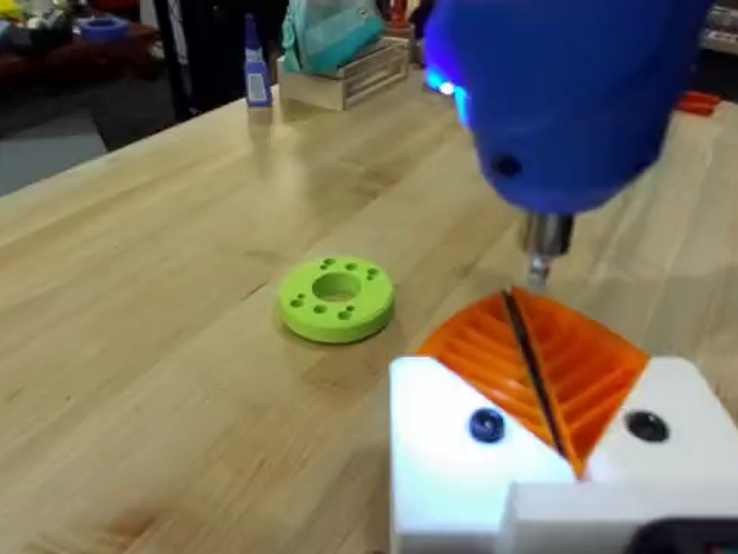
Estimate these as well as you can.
depth of point 342,80
(1) 26 centimetres
(2) 75 centimetres
(3) 37 centimetres
(4) 53 centimetres
2
Give an estimate of the distance between point 177,230 and point 202,333.
(1) 4 centimetres
(2) 8 centimetres
(3) 2 centimetres
(4) 15 centimetres
4
Check which of point 177,230 and point 25,505 is farther from the camera.
(1) point 25,505
(2) point 177,230
2
Which lies at the greater depth: point 395,330 or point 368,414?
(1) point 395,330
(2) point 368,414
1
Could you estimate how far point 325,316 is from the camera?
(1) 11 centimetres
(2) 40 centimetres
(3) 21 centimetres
2
Tell me how far into the scene point 202,333 sits, measured from the camera.
(1) 22 centimetres
(2) 42 centimetres
2
